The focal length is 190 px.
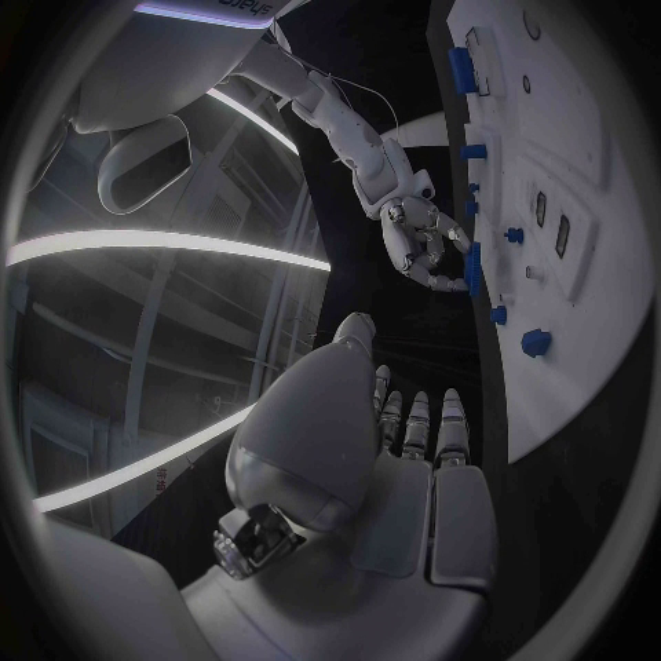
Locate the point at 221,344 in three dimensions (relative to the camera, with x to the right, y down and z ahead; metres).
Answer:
(-1.399, 0.109, 2.070)

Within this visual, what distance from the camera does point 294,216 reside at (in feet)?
8.74

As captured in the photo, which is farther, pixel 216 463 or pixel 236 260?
pixel 236 260

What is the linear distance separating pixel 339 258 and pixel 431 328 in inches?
40.83

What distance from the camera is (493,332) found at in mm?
253

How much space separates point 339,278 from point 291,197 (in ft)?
5.69

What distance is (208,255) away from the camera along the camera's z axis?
1.83 meters

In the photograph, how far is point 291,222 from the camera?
2.65 metres

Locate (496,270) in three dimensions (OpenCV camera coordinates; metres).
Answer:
(0.257, -0.080, 0.222)

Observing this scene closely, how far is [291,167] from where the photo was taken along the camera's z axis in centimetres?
253.7

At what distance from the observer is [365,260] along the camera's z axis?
1.67m

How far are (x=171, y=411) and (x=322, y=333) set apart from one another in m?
2.05

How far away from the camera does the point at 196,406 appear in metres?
1.94

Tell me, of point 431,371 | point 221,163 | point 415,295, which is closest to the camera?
point 431,371

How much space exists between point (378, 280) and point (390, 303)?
0.786 ft

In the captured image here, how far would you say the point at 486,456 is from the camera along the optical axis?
0.23 metres

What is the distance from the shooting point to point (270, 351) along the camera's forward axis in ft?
7.30

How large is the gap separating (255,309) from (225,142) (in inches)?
74.98

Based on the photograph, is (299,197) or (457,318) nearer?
(457,318)

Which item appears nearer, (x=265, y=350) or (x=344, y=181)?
(x=344, y=181)

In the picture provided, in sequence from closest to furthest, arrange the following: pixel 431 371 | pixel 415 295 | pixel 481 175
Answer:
pixel 481 175
pixel 431 371
pixel 415 295

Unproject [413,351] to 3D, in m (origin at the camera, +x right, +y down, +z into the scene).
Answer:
(0.507, 0.090, 1.116)

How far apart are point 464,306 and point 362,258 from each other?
967 mm
